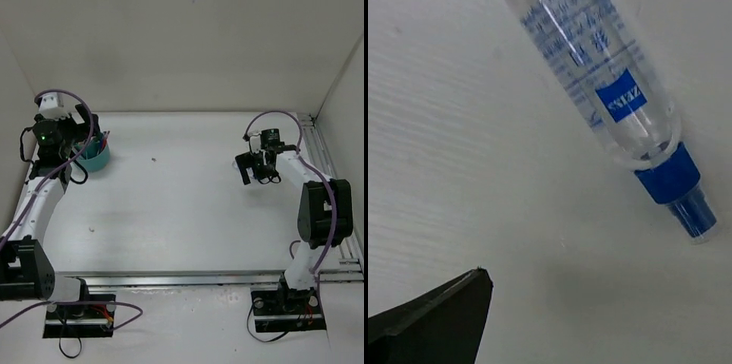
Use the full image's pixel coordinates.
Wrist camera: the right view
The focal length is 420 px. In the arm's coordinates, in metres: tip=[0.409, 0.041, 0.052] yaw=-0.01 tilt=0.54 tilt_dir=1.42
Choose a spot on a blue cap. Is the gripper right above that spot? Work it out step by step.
Blue cap: pixel (670, 176)
Spot straight below the gripper: (603, 233)
Offset right in the image ≈ 0.025 m
Offset up in the image ≈ 0.032 m
Image right, in the arm's axes = (cos(yaw), sin(yaw)) = (cos(-0.01), sin(-0.01)) = (1.000, -0.010)
Image up, in the arm's axes = (-sin(yaw), cos(yaw)) = (0.010, 1.000)
Move = offset right · image right + offset up · image up = 0.025 · (1.000, -0.010) + 0.032 · (0.010, 1.000) = (0.025, 0.032) m
Target = tip + move = (0.409, 0.041) + (0.025, 0.032) = (0.434, 0.073) m
Distance to move = √(0.025² + 0.032²) = 0.041 m
Lined up (within 0.02 m)? 0.041 ≥ 0.02, so no
